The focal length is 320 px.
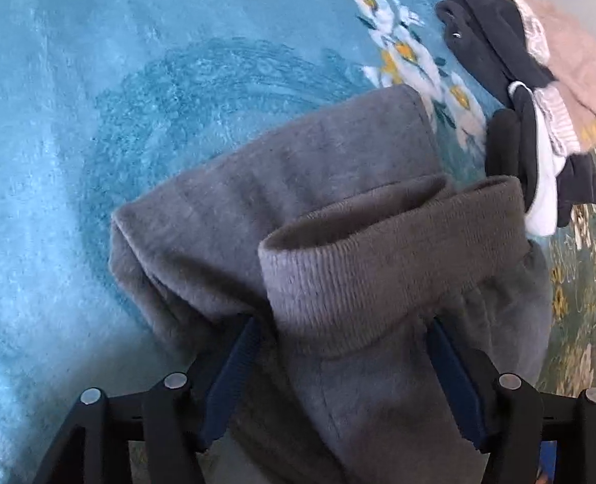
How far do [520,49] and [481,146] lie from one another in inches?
5.70

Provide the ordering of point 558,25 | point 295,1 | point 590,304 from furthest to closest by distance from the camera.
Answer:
1. point 590,304
2. point 558,25
3. point 295,1

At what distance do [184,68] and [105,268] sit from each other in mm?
114

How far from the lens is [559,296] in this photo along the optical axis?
0.332 metres

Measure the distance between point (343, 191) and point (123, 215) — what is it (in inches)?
3.77

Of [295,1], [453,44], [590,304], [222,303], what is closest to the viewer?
[222,303]

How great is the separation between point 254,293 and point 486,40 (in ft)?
1.212

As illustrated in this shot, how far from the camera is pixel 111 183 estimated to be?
0.426ft

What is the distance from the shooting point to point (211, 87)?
0.157m

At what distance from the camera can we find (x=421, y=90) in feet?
0.772

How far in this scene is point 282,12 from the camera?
18.4cm

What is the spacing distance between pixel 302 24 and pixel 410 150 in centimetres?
13.1

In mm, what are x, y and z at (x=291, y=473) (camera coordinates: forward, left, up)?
(134, 8, -122)

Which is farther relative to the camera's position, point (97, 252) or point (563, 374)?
point (563, 374)

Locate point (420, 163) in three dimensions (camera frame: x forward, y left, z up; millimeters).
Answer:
(152, -63, 42)

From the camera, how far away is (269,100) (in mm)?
172

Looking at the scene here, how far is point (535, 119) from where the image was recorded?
23.6 centimetres

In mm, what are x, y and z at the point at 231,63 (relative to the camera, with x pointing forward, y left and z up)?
(164, 43, 106)

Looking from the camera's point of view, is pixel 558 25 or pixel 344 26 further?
pixel 558 25

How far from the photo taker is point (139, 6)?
13.8cm

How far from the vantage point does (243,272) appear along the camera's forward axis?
12.0 centimetres

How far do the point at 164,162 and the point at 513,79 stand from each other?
0.368 meters

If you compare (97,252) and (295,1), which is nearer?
(97,252)
